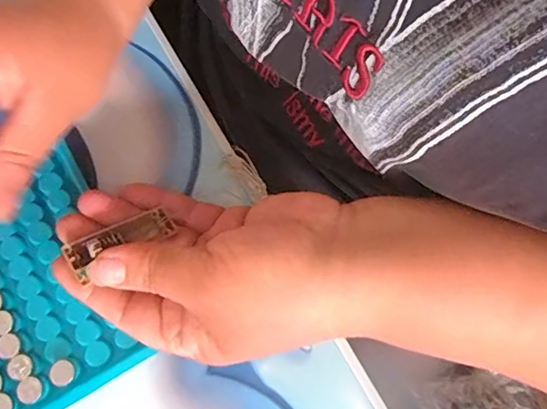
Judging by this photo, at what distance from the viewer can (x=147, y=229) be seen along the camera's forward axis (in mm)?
239

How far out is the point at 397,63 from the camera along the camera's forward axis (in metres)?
0.175

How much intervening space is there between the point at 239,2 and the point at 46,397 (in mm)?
205

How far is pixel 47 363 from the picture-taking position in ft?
0.785

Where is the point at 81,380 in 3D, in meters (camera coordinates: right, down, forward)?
(-0.091, 0.083, 0.237)

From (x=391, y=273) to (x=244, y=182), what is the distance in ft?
0.358

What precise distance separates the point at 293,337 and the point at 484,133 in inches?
4.01

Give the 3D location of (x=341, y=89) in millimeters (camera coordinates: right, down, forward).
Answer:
(27, -46, 198)

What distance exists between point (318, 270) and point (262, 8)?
4.65 inches

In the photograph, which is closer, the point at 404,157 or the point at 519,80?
the point at 519,80

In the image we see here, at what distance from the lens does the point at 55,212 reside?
0.261 metres

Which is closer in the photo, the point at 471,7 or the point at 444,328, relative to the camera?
the point at 471,7

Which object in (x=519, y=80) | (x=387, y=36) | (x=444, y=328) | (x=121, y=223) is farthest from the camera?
(x=121, y=223)

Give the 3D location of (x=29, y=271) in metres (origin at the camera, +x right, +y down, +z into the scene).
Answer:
(-0.124, 0.034, 0.251)

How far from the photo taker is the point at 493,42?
0.481ft

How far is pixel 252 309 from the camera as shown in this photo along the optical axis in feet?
0.633

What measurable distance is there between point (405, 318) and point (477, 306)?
0.088ft

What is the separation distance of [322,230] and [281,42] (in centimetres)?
8.5

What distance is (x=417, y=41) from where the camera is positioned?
0.169 m

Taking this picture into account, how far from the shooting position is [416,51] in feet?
0.557

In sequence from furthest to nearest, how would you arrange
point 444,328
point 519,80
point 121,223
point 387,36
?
1. point 121,223
2. point 444,328
3. point 387,36
4. point 519,80

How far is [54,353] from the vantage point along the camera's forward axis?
0.789ft
